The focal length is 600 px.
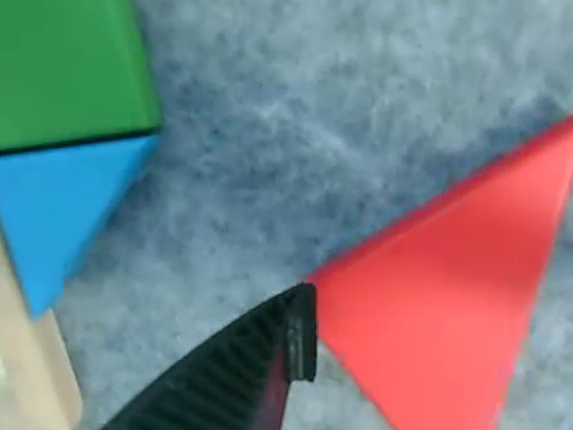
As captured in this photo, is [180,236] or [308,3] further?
[180,236]

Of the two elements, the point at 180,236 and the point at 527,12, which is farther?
the point at 180,236

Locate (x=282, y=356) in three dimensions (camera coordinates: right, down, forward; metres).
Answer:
(-0.001, 0.025, 0.108)

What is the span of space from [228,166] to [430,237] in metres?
0.044

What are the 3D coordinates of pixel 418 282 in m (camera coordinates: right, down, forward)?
(0.027, 0.014, 0.120)

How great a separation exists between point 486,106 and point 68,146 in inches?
3.22

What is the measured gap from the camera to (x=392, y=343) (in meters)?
0.125

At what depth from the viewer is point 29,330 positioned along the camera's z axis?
0.446ft

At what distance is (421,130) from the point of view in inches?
4.60

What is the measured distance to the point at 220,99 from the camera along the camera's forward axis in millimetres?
121

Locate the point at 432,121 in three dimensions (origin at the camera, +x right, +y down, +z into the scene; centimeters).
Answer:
(2.9, -1.9, 11.6)

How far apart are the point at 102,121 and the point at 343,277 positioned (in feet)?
0.182

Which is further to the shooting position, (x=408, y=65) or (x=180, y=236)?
(x=180, y=236)

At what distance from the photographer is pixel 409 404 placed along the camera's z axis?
12.9 cm

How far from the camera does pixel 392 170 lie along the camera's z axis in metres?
0.120

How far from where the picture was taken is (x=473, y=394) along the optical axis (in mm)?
127

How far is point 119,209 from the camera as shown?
0.133 metres

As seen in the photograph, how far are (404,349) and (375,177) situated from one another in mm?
37

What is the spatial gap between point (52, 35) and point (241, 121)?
3.7 cm

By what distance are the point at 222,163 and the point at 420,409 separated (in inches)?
2.67

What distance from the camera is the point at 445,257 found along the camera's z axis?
117mm
